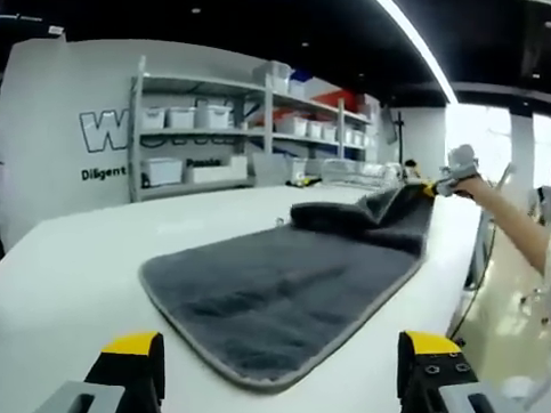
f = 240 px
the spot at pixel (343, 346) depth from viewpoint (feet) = 0.6
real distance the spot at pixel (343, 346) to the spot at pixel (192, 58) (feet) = 11.2
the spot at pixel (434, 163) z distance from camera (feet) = 15.9
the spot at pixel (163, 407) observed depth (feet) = 0.4
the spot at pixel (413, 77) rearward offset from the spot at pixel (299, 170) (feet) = 2.2
